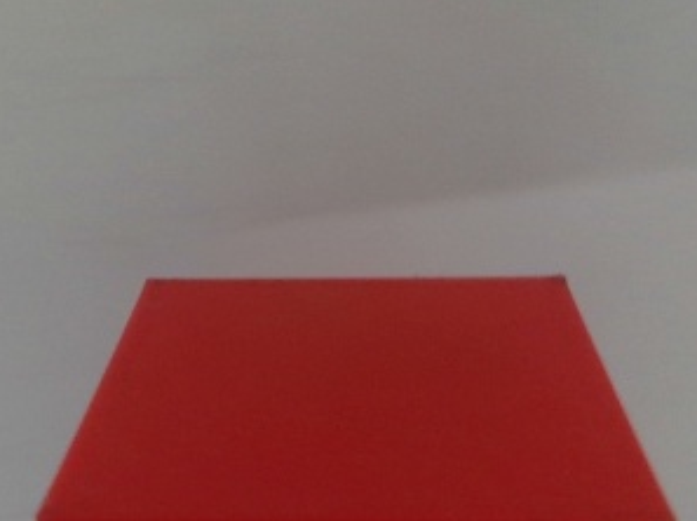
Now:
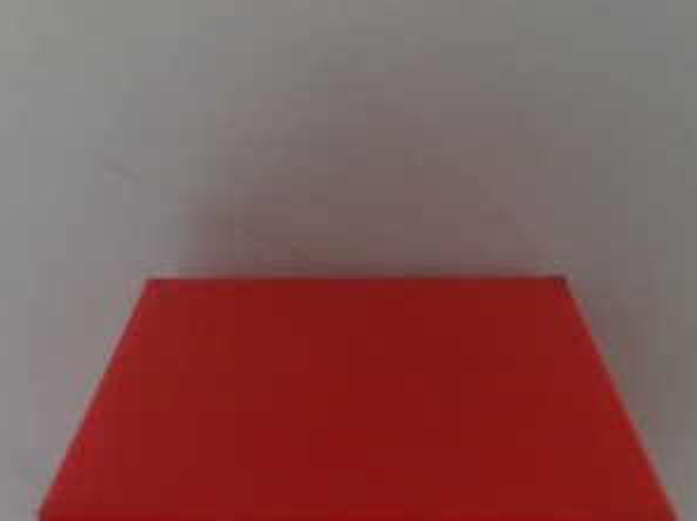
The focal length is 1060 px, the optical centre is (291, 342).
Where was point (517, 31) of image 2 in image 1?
out of view
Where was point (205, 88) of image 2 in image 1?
out of view
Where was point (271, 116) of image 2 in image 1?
out of view
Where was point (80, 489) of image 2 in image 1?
on the gripper
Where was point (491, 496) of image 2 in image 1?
on the gripper
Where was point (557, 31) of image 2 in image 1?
out of view
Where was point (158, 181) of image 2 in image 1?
out of view
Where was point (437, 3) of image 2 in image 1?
out of view
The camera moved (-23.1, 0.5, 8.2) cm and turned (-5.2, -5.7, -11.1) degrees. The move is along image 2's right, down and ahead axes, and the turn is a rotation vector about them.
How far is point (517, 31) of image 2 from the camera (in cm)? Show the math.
In image 1: out of view, so can't triangulate
Estimated depth ≈ 12.5 cm
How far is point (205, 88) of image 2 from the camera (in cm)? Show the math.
In image 1: out of view, so can't triangulate
Estimated depth ≈ 12.8 cm
